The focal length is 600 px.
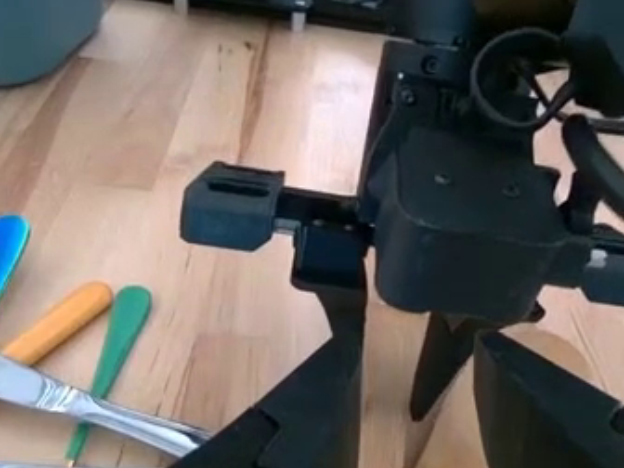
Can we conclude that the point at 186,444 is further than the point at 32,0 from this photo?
No

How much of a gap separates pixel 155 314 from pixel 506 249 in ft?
0.677

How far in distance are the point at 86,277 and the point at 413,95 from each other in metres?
0.209

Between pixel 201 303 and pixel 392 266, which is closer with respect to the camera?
pixel 392 266

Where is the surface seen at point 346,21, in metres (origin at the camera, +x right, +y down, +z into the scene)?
(0.034, -0.204, 0.584)

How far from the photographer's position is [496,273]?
0.528ft

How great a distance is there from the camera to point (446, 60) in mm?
196

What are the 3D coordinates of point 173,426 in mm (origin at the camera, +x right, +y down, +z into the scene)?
(-58, 81, 255)

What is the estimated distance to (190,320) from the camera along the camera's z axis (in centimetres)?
31.2

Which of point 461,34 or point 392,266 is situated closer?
point 392,266

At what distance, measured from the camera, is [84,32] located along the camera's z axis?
490 mm

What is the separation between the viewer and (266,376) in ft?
0.955

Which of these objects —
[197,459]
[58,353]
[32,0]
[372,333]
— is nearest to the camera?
[197,459]

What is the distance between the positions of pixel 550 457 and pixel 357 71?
0.488m

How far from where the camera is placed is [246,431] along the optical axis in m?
0.068

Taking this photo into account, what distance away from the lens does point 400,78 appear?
20.1 cm

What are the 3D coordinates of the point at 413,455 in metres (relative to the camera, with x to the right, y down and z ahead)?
(0.046, 0.101, 0.266)

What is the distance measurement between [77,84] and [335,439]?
1.467ft

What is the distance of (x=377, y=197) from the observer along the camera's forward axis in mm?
208

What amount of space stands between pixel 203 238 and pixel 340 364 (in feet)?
0.451

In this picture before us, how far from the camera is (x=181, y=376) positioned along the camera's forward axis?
28.7 cm

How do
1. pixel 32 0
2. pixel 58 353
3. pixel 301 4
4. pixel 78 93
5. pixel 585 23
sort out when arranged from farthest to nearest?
pixel 301 4 → pixel 78 93 → pixel 32 0 → pixel 58 353 → pixel 585 23

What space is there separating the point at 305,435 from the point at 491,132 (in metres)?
0.155
